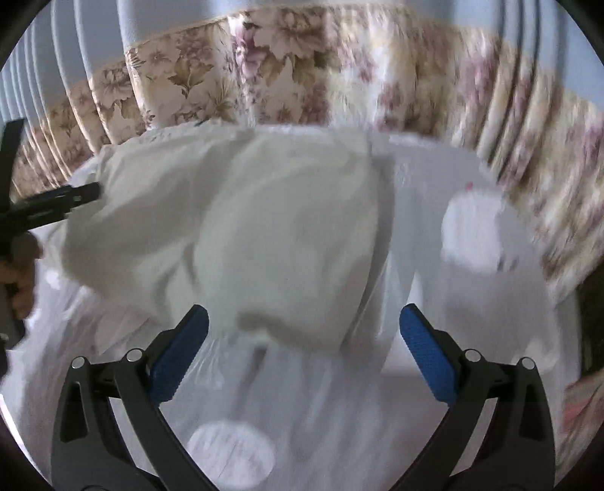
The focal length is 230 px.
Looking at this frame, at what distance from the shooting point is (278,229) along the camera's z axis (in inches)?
6.62

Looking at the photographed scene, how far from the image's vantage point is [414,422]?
0.356ft

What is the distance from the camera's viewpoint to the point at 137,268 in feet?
0.574

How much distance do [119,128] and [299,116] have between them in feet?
1.680

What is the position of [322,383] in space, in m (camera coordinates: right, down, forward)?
(0.013, 0.095, 0.135)

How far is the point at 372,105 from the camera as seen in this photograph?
0.380 meters

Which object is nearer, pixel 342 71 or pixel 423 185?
pixel 423 185

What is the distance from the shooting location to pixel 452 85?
32.1 cm

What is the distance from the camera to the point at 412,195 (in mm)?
246

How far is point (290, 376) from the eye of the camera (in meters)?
0.139

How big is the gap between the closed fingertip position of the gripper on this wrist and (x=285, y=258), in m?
0.042

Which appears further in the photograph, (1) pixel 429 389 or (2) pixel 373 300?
(2) pixel 373 300

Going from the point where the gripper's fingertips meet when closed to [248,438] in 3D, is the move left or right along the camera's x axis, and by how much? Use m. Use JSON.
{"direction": "left", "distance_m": 0.036}

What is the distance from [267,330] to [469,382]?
0.421 ft

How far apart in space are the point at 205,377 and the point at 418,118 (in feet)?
1.979

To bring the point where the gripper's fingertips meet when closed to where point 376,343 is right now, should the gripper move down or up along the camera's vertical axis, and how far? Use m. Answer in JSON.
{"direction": "down", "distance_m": 0.037}

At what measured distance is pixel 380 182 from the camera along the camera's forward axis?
10.28 inches

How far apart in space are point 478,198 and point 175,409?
394 mm

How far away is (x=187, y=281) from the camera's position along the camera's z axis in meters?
0.162

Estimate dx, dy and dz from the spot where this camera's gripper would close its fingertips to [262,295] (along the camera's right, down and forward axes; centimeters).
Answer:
(-2.7, -0.1, 2.2)

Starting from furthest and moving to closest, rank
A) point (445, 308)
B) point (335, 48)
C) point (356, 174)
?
point (335, 48) → point (356, 174) → point (445, 308)

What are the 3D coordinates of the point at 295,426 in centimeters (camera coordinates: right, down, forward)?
(-0.4, 12.1, 11.6)

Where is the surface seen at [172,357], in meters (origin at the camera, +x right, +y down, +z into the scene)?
(-0.049, 0.044, 0.070)

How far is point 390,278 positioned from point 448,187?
172mm

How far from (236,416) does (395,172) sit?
30.6 cm

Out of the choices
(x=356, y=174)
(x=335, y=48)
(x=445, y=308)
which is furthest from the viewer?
(x=335, y=48)

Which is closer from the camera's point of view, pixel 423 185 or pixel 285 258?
pixel 285 258
